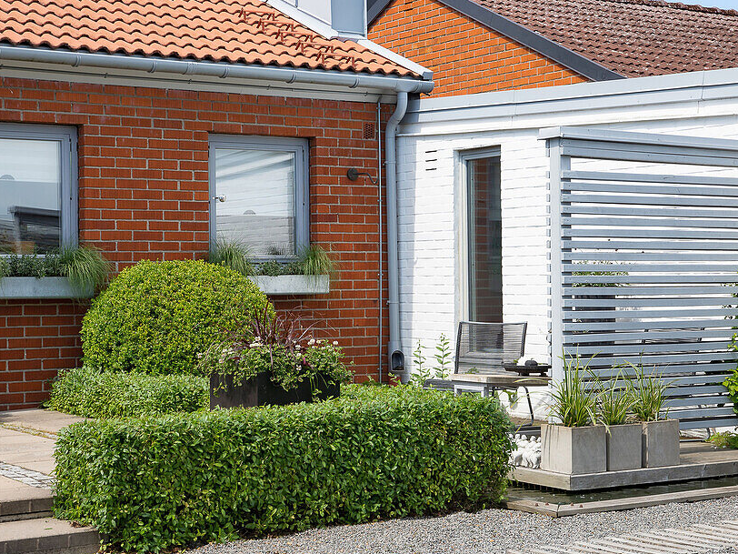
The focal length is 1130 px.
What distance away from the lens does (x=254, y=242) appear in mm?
11772

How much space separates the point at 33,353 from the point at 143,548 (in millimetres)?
5268

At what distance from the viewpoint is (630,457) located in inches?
297

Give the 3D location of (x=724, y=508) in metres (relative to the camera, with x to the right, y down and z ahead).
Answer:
(2.20, 1.43, 7.02)

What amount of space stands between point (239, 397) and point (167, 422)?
4.48 ft

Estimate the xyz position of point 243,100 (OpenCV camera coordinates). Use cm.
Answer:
(-129, -181, 1160)

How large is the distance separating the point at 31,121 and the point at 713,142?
19.8ft

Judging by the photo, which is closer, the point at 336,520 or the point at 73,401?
the point at 336,520

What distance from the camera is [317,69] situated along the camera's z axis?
11.6 m

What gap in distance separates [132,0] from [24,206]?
2734 mm

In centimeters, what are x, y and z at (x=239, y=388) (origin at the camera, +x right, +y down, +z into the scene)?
(-83, 71, 719)

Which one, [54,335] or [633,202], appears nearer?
[633,202]

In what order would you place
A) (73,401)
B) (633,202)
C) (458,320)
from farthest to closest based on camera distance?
(458,320)
(73,401)
(633,202)

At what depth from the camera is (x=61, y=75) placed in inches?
416

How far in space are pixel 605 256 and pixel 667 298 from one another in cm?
78

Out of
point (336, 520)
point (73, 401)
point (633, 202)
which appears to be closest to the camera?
point (336, 520)

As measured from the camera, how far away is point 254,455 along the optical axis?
6.02m

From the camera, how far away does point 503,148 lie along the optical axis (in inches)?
438

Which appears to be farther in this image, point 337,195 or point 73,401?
point 337,195

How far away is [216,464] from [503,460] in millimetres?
1960

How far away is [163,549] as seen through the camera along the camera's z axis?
5702 millimetres

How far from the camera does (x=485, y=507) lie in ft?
22.8

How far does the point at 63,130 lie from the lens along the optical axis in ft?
35.3
